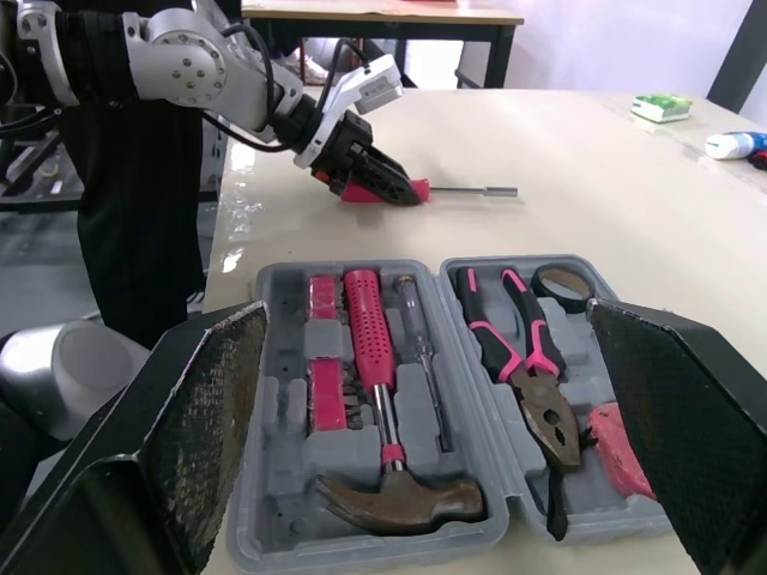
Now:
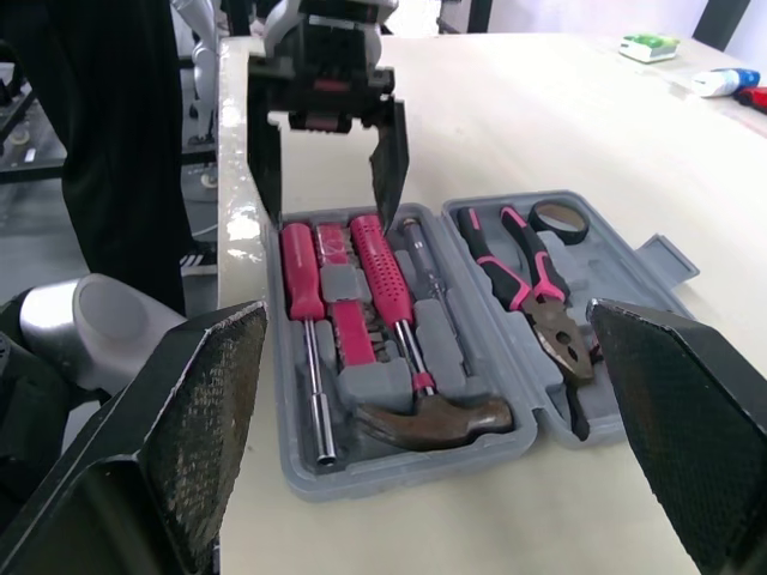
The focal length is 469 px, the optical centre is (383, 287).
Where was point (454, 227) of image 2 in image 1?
[450, 287]
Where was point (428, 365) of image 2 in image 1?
[401, 437]
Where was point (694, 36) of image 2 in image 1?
[708, 97]
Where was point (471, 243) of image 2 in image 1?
[466, 306]
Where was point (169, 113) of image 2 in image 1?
[186, 154]
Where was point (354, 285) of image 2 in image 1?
[336, 343]
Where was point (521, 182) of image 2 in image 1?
[522, 241]
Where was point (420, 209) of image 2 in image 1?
[417, 266]
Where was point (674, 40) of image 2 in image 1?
[687, 101]
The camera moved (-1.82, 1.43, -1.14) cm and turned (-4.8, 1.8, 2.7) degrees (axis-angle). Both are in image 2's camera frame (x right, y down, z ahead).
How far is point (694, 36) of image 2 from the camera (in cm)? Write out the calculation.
In image 1: (708, 97)
Lens distortion: too large to triangulate
Depth by eye ~ 81.1 cm
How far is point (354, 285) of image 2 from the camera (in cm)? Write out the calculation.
In image 1: (336, 343)
Lens distortion: small
Corrected for the turn = (336, 343) rotated by (4.8, -1.8, -2.7) degrees = (323, 306)
Shift in x = 323 - 354 = -31 px
Pixels from centre = 323 - 383 = -60 px
Depth = (focal length * move right - pixels from centre * move ahead) / shift = (469 * (-1.82) - (-60) * (-1.14)) / (-31) = (-853.58 - 68.4) / (-31) = -921.98 / (-31) = 29.7 cm
